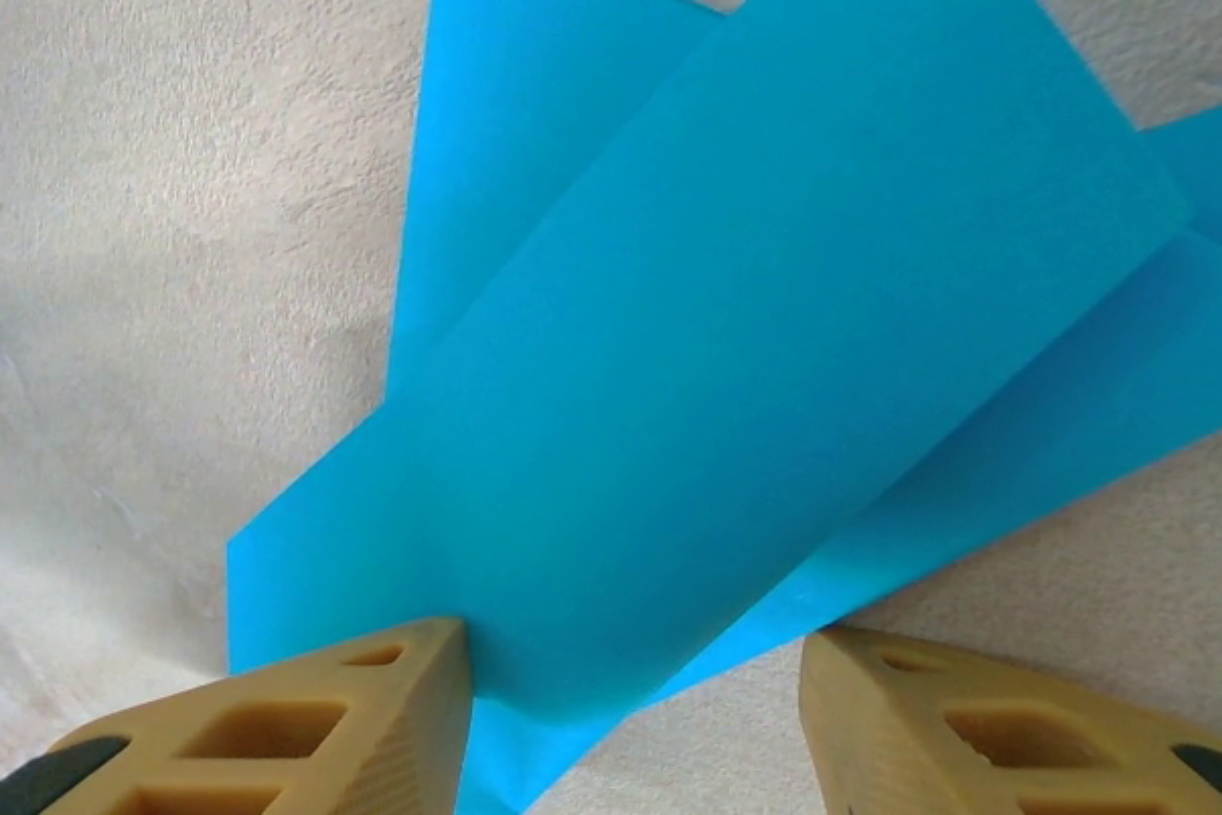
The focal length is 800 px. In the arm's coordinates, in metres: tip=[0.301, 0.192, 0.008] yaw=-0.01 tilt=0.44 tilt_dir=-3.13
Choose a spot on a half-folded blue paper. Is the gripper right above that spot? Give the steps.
Half-folded blue paper: at (750, 349)
Going straight down, the gripper lands at: (649, 652)
Offset right in the picture ~ 0.014 m
Offset up in the picture ~ 0.047 m
Picture right, in the arm's axes = (cos(yaw), sin(yaw)) = (cos(-0.01), sin(-0.01)) = (1.000, -0.010)
Picture up, in the arm's axes = (-sin(yaw), cos(yaw)) = (0.010, 1.000)
Move = offset right * picture right + offset up * picture up = 0.014 * (1.000, -0.010) + 0.047 * (0.010, 1.000) = (0.014, 0.047) m
New position = tip + move = (0.301, 0.192) + (0.014, 0.047) = (0.315, 0.239) m
Distance to move = sqrt(0.014**2 + 0.047**2) = 0.049 m
Lined up (within 0.02 m)? 0.049 >= 0.02, so no
